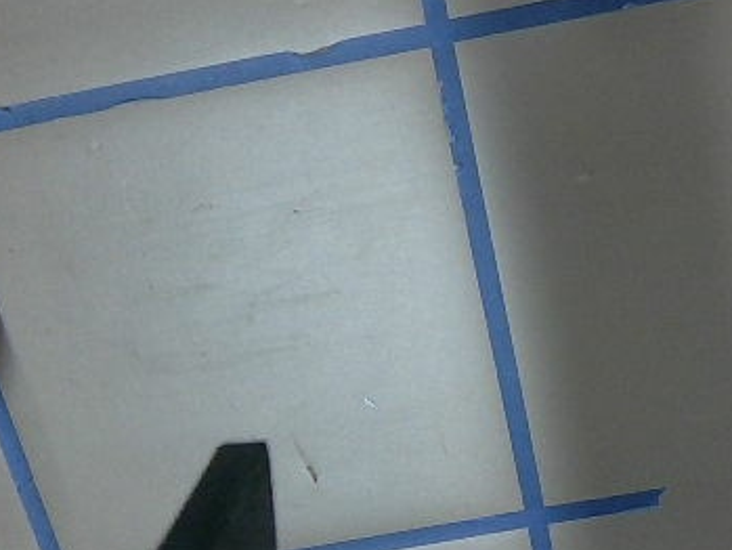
(1) Looking at this photo, what's the depth of point (424, 263)?
Solution: ~43.5 centimetres
(2) If I'm looking through this camera, how far away is point (361, 267)?
Solution: ~43.9 centimetres
(3) How far do you reckon point (22, 227) is from point (676, 278)?
Solution: ~28.8 centimetres
